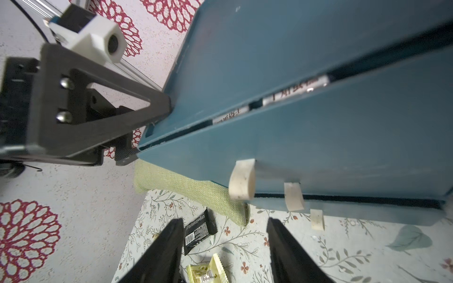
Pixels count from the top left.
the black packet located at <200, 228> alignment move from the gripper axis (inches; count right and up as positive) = (-2, -9)
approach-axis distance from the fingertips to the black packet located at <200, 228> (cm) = 16
